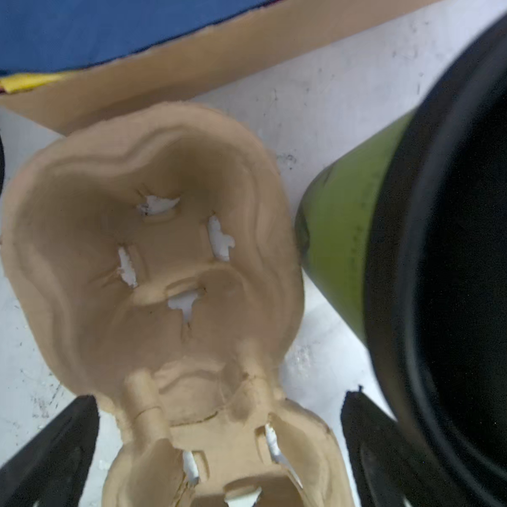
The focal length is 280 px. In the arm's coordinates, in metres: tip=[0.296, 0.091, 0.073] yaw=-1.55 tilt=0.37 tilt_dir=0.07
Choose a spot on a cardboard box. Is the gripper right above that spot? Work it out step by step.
Cardboard box: pixel (192, 64)
Going straight down, the gripper lands at: (221, 335)
Gap right in the picture ≈ -0.011 m
Gap up in the picture ≈ 0.113 m
Picture right, in the arm's axes = (cos(yaw), sin(yaw)) = (cos(-1.55), sin(-1.55)) = (0.021, -1.000)
Picture up, in the arm's axes = (-sin(yaw), cos(yaw)) = (1.000, 0.021)
Move = gap right · picture right + gap up · picture up = -0.011 · (0.021, -1.000) + 0.113 · (1.000, 0.021) = (0.113, 0.013) m
Goal = tip + move = (0.296, 0.091) + (0.113, 0.013) = (0.409, 0.104) m
Distance to move = √(0.113² + 0.013²) = 0.114 m
Lined up (within 0.02 m)? 0.114 ≥ 0.02, so no
